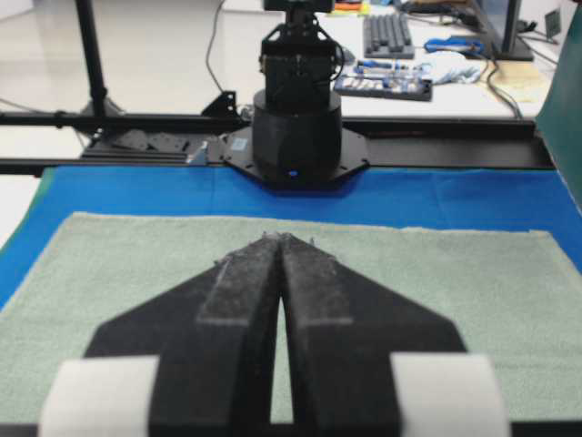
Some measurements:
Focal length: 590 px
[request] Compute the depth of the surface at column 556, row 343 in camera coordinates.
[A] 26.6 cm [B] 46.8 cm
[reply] B
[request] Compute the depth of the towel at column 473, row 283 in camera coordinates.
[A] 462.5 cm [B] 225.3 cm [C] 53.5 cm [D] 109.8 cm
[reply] C
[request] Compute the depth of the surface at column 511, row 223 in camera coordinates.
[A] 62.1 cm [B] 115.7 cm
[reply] A
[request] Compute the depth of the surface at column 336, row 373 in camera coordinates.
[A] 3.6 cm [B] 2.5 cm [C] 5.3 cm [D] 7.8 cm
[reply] D
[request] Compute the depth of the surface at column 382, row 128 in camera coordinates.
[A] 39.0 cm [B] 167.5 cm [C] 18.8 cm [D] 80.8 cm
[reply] D
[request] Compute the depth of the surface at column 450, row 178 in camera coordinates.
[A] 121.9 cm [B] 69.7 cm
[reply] B
